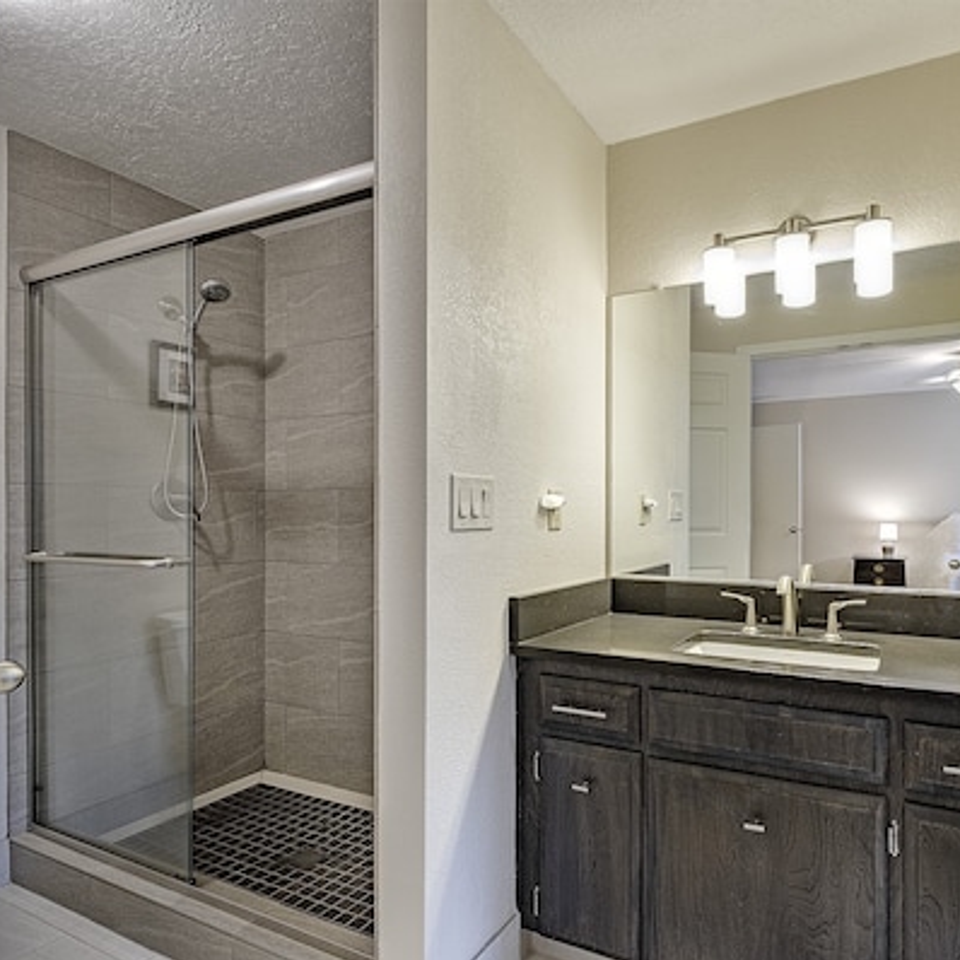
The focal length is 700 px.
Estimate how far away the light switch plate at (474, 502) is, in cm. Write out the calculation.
Edges: (471, 475), (471, 531)
Actual size ≈ 13.2 cm
Apparent size = 531 - 475 = 56 px
Distance = focal length * actual size / apparent size = 700 * 13.2 / 56 = 165.0 cm
